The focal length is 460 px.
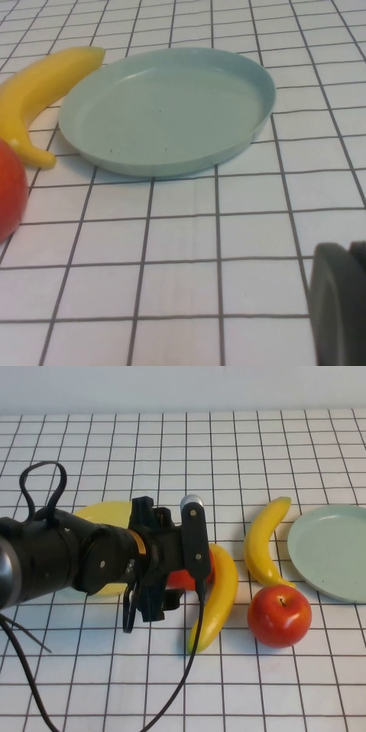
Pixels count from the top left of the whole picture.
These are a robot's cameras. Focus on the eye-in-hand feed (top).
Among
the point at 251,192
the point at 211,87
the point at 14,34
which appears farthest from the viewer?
the point at 14,34

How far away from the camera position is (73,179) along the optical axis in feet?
1.18

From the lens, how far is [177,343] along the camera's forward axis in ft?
0.80

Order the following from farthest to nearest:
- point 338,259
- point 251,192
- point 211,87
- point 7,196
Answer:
point 211,87 → point 251,192 → point 7,196 → point 338,259

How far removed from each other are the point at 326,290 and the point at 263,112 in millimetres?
292

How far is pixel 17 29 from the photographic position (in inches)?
23.94

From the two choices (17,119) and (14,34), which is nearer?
(17,119)

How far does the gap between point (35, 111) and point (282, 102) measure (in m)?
0.22

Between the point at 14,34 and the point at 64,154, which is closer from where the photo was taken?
the point at 64,154

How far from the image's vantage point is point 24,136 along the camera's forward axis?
0.37 metres

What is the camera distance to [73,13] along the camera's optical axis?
2.052ft

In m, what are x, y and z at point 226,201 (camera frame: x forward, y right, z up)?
(0.323, 0.031, -0.013)

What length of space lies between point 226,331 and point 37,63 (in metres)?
0.32

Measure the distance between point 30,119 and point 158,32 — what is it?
0.21m

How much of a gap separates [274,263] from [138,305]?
0.276 feet

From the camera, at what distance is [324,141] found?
361mm

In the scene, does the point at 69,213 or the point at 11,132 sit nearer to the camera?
the point at 69,213

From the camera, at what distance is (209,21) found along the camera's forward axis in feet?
1.82

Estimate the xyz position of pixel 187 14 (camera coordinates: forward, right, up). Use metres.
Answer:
(0.581, 0.005, 0.209)

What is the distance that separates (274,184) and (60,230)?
6.06 inches

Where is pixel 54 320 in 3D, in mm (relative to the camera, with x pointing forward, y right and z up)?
(264, -74, -79)

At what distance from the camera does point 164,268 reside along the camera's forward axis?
28.4cm

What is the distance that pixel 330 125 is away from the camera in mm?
375
